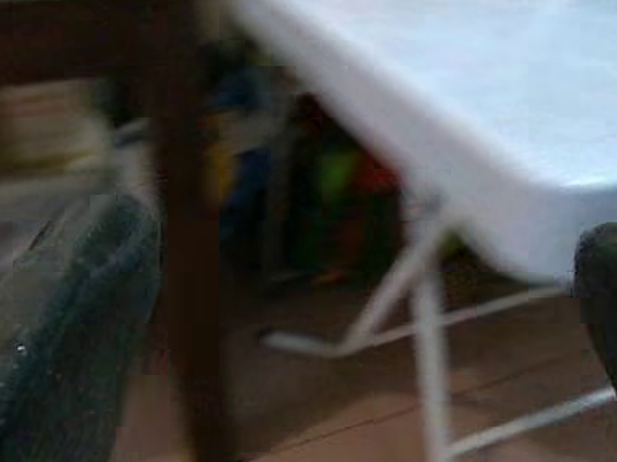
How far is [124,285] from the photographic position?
3.40 inches

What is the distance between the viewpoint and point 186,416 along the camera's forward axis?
86.9 centimetres

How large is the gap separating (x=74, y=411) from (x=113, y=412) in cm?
1.5

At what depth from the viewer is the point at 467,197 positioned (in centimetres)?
27.2

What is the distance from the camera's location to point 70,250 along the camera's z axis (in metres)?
0.08

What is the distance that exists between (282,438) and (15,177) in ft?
1.90

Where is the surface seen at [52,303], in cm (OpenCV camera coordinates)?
(-2.6, 0.7, 6.9)

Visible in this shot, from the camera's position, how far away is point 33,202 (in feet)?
3.40

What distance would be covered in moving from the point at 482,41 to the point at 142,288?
33.4cm

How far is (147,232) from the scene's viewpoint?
0.316 ft

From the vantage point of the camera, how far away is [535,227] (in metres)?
0.23

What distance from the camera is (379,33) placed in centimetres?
39.2

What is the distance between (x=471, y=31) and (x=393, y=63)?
0.265 ft

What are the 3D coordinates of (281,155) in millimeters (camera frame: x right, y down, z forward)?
(-42, -118, 1012)

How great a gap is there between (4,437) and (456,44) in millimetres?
358

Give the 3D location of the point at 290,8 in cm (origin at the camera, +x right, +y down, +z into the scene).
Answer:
(-1.2, -15.2, 44.1)

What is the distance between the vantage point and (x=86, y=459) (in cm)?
7.8
